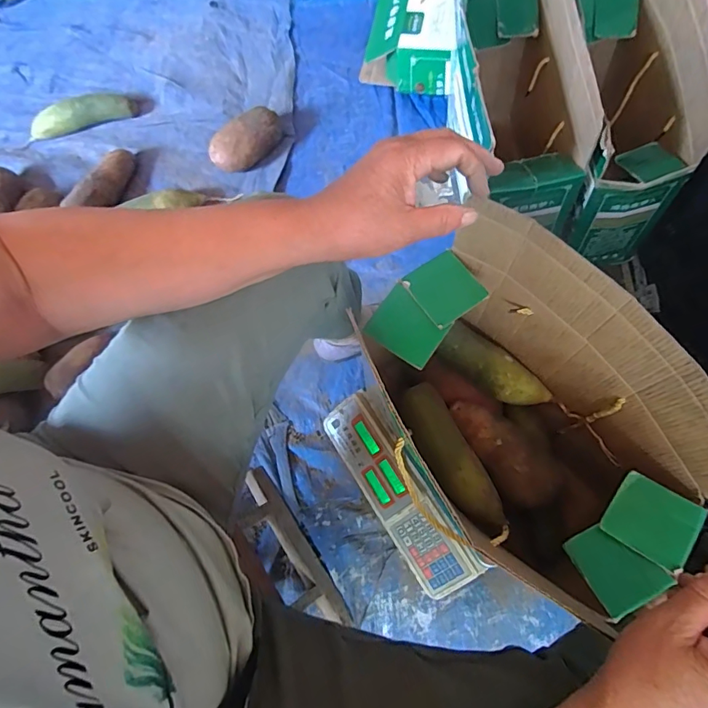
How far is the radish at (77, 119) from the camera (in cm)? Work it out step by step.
Opposite edges: (30, 133), (138, 103)
Physical size ≈ 22.7 cm
Apparent size = √((138 - 30)² + (133 - 103)²) = 112 px
Focal length ≈ 460 px
Distance = focal length × physical size / apparent size = 460 × 22.7 / 112 = 93.2 cm
